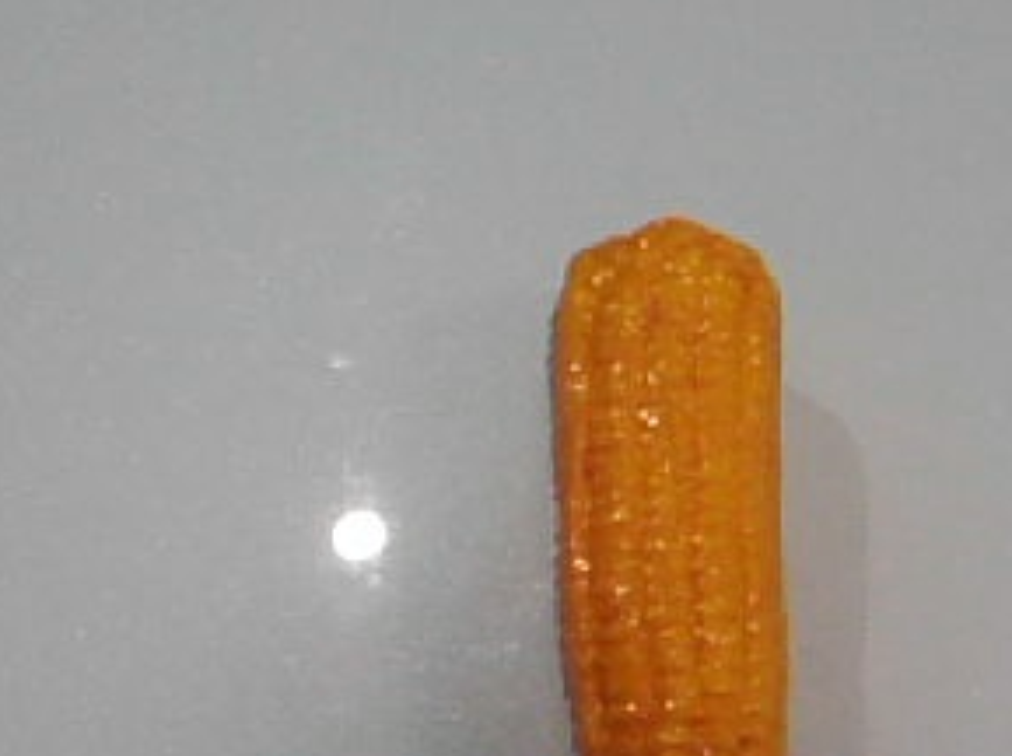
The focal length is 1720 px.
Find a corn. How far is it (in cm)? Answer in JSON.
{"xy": [667, 330], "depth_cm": 32.2}
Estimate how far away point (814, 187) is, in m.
0.39
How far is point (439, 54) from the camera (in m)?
0.42
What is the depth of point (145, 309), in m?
0.40
